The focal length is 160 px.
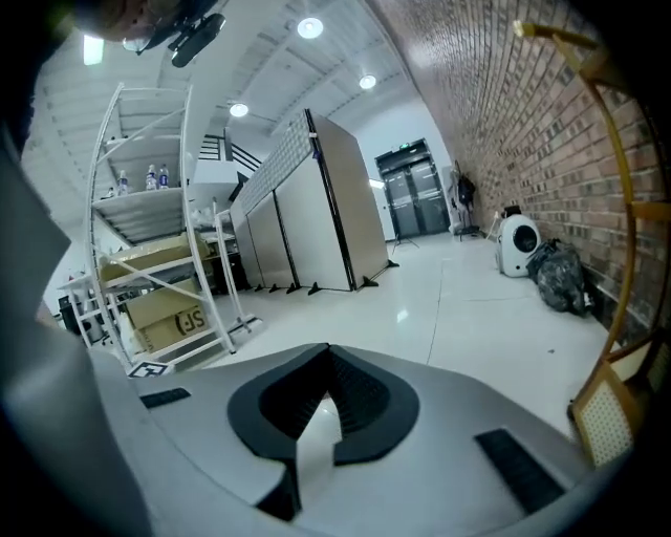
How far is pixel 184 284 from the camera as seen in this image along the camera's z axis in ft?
2.16

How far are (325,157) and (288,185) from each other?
1.820 feet

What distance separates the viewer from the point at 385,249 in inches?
75.74

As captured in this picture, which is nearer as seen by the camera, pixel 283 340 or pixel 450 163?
pixel 283 340

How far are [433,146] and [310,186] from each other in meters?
5.15

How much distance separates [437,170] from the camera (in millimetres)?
3971

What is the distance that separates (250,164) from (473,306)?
5229 millimetres

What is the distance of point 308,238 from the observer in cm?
159.2

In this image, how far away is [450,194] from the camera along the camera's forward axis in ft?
8.59

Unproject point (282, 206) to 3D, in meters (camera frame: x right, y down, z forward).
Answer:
(-0.567, -0.706, 1.784)

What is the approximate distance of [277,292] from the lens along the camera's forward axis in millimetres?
2161

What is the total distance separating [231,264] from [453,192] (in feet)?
15.99

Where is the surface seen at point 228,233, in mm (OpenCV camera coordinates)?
(-2901, -908, 4016)

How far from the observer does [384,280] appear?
1.49 meters

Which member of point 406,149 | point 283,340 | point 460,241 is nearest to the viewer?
point 283,340

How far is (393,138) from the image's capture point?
14.404 feet

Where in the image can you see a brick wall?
(504, 114)

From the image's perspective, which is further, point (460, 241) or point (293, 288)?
point (460, 241)
